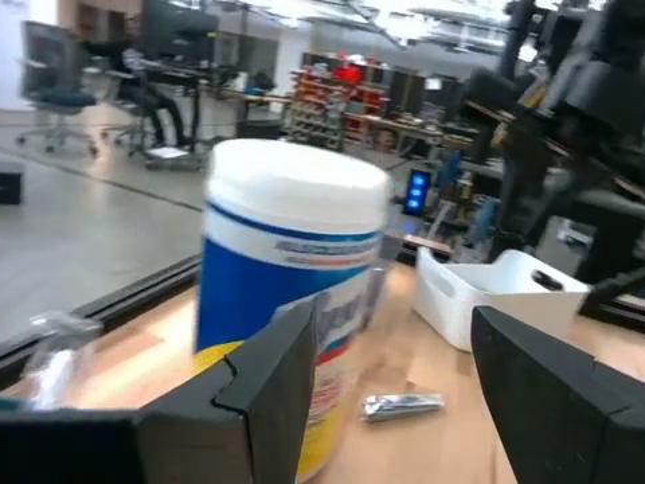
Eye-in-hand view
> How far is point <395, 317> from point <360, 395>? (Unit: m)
Around 0.182m.
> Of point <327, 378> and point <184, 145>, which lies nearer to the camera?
Point <327, 378>, by the look of it.
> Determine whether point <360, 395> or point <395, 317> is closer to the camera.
It looks like point <360, 395> is nearer.
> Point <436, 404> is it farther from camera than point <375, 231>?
Yes
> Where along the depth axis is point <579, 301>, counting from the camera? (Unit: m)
Its depth is about 0.534m.
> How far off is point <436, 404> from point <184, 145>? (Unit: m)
4.177m or so.
